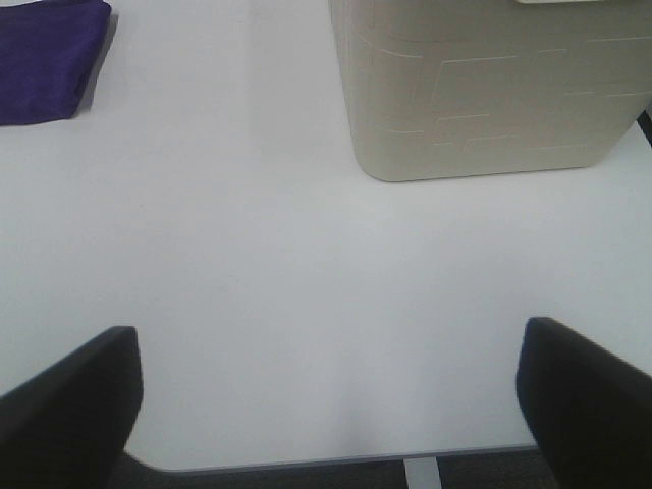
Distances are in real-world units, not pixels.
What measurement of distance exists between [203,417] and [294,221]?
14.8cm

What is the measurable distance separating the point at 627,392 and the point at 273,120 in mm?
384

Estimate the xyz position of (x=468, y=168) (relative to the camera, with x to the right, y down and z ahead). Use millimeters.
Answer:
(108, -44, 387)

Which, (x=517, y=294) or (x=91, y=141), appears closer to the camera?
(x=517, y=294)

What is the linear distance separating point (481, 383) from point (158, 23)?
435 mm

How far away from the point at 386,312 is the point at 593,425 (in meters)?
0.250

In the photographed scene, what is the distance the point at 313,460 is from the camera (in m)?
0.294

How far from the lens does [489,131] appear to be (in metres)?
0.349

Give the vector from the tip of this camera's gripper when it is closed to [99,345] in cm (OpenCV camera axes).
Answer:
(-4.6, -0.7, -1.7)

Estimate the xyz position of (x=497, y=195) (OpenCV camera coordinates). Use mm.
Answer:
(131, -24, 390)

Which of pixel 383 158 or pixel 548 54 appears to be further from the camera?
pixel 383 158

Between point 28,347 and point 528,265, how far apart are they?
339 mm

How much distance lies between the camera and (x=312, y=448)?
29.8cm

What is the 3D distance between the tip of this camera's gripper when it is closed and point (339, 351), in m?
0.214

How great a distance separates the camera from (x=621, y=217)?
37.9 centimetres

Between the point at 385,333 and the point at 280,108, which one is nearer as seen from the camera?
the point at 385,333

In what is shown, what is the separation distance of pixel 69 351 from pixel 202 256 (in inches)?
4.05

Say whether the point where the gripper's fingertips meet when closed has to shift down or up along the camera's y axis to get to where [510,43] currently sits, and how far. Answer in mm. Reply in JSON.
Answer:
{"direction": "up", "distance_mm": 131}

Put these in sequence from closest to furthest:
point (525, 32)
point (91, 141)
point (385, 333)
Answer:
point (525, 32) < point (385, 333) < point (91, 141)

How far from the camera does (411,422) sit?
305 mm

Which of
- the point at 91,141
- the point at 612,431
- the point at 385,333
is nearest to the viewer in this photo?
the point at 612,431

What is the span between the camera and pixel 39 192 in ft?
1.316

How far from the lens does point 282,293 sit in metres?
0.350

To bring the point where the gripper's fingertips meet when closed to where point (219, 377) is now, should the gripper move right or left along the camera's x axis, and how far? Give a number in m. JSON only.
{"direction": "left", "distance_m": 0.067}

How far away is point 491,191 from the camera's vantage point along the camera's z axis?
393mm

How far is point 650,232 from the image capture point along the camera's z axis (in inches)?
14.63

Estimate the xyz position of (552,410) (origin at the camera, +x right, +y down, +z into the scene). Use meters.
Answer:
(0.047, 0.038, 0.106)
